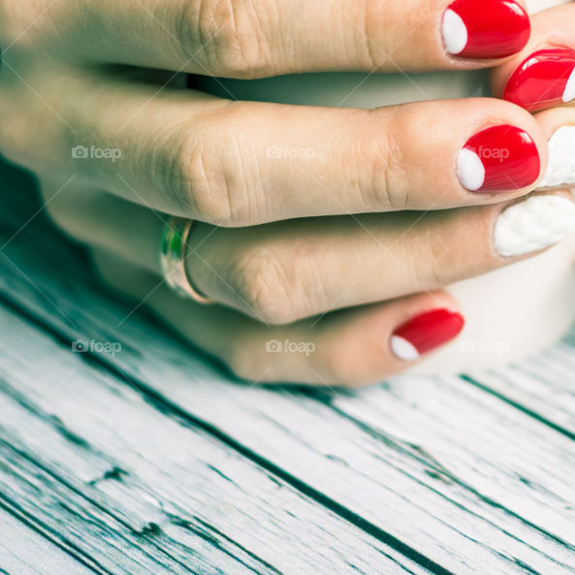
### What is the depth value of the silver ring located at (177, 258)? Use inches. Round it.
12in

